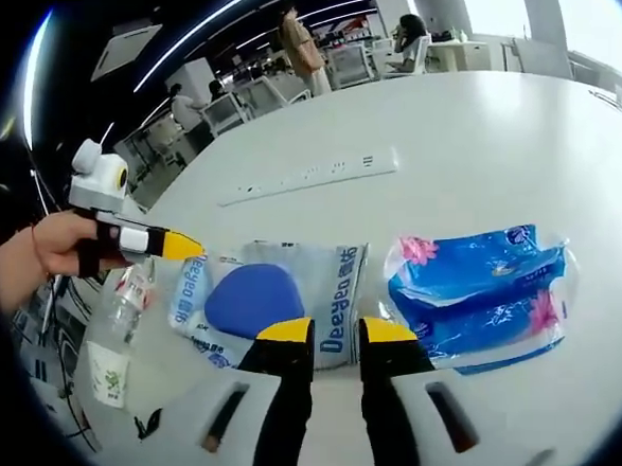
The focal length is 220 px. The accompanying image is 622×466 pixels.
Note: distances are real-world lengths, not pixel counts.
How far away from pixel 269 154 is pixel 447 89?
0.470 meters

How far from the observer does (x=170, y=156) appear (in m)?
3.654

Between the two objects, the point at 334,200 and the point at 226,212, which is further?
the point at 226,212

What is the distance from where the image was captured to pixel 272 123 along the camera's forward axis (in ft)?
2.129

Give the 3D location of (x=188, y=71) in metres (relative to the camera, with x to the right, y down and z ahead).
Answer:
(-2.878, -3.517, 3.452)

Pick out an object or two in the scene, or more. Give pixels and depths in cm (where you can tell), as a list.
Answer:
- blue tissue pack (479, 289): 10.1 cm
- clear plastic bottle (117, 326)

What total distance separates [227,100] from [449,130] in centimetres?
267.9

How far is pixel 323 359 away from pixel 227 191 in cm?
36.3

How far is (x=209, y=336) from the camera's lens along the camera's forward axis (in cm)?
18.5

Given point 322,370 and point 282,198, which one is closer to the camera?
point 322,370

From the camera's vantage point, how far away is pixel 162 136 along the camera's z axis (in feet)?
12.301

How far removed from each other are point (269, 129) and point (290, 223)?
461 millimetres

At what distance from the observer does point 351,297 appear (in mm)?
141

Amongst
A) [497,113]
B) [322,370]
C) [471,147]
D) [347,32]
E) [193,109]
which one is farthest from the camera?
[347,32]

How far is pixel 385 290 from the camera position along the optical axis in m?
0.129

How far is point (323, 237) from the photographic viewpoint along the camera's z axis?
0.734ft

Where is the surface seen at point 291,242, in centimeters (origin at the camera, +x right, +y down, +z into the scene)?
(-2.0, 1.0, 23.9)

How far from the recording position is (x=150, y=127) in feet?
11.942
